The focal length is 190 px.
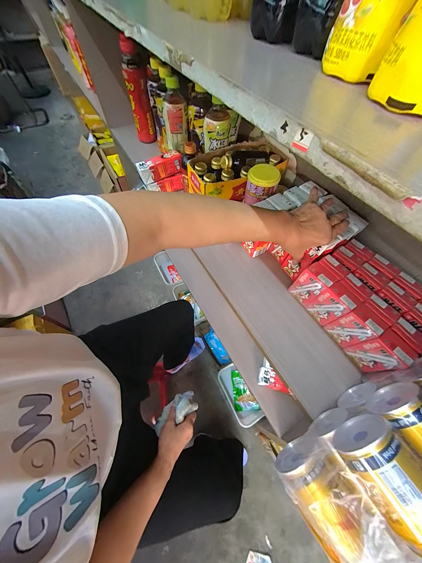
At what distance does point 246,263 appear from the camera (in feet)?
1.512

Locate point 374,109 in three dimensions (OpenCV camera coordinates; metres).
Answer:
(0.125, -0.131, 0.147)

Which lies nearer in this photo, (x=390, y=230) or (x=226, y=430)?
(x=390, y=230)

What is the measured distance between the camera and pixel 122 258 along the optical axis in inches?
8.65

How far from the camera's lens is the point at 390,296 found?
13.10 inches

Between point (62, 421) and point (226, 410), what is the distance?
880mm

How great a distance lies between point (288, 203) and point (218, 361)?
76.9 centimetres

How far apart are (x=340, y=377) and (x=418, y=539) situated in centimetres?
18.3

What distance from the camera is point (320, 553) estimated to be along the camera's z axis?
0.717m

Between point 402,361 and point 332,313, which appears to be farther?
point 332,313

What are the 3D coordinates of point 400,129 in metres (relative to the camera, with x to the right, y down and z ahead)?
(0.141, -0.113, 0.143)

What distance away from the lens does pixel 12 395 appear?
17.7 centimetres

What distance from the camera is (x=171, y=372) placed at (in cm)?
91.4

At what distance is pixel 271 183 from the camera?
0.377m

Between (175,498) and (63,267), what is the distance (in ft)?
1.907

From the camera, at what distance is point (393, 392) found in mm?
247

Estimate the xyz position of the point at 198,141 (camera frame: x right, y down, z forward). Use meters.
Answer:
(-0.033, -0.361, 0.495)

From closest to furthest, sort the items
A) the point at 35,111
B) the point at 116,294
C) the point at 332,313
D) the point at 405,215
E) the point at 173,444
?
the point at 405,215 < the point at 332,313 < the point at 173,444 < the point at 116,294 < the point at 35,111

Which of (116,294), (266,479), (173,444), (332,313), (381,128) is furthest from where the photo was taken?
(116,294)

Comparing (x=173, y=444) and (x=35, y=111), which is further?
(x=35, y=111)

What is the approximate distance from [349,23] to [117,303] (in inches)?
49.16

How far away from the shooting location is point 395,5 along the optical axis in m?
0.131

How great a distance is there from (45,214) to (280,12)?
1.033ft
